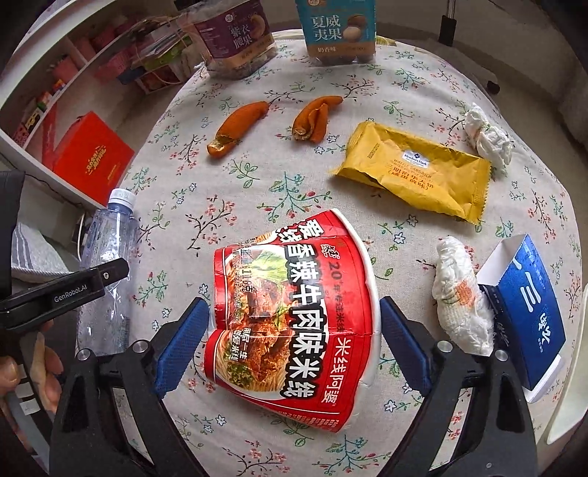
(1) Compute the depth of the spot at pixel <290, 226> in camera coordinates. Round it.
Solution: Approx. 0.15 m
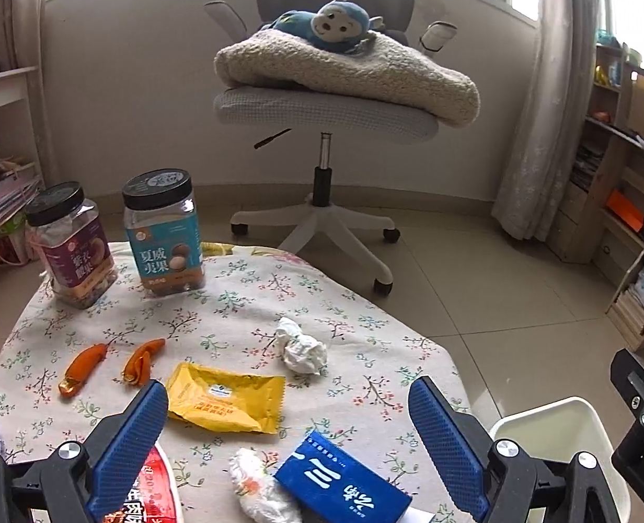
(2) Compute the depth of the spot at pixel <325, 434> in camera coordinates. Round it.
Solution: Approx. 0.28 m
